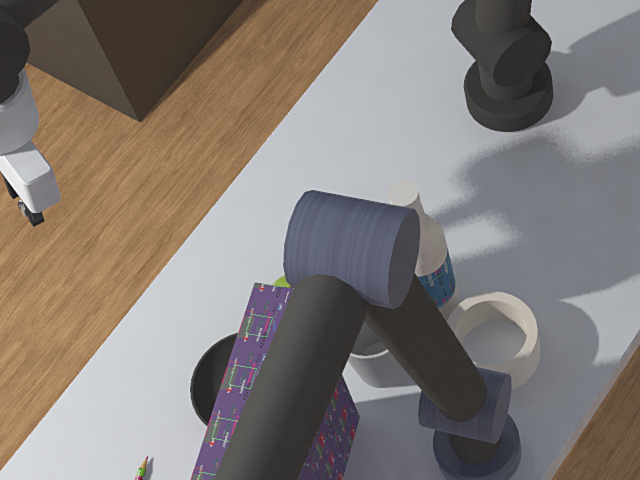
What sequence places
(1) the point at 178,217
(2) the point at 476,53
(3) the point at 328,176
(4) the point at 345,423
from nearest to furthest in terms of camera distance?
(4) the point at 345,423 < (2) the point at 476,53 < (3) the point at 328,176 < (1) the point at 178,217

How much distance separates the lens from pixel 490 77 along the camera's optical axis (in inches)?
65.29

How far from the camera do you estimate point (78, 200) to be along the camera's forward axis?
2601 millimetres

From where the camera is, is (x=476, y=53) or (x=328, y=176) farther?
(x=328, y=176)

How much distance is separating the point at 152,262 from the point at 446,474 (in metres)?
1.09

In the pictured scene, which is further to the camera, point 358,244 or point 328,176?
point 328,176

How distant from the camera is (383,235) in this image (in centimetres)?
96.2

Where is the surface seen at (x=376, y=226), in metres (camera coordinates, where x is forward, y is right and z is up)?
(0.967, 0.037, 0.009)

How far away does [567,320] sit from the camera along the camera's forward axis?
1.60 meters

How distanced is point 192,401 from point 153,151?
3.533 ft

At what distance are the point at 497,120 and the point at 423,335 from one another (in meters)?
0.63

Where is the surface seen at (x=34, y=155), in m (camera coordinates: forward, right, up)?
(1.335, -0.257, 0.076)

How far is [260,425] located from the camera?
0.98m

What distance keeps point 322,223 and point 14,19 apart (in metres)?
0.40

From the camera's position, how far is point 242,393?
1.31 metres

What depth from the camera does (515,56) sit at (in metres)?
1.63

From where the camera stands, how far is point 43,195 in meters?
1.34

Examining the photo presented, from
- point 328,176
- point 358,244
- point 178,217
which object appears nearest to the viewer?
point 358,244

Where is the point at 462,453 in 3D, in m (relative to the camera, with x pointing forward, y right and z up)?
(1.489, 0.143, -0.214)

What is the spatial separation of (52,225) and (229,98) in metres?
0.39

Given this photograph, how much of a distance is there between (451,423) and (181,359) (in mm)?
385

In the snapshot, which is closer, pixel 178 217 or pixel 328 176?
pixel 328 176

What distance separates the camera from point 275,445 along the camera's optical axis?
3.193ft
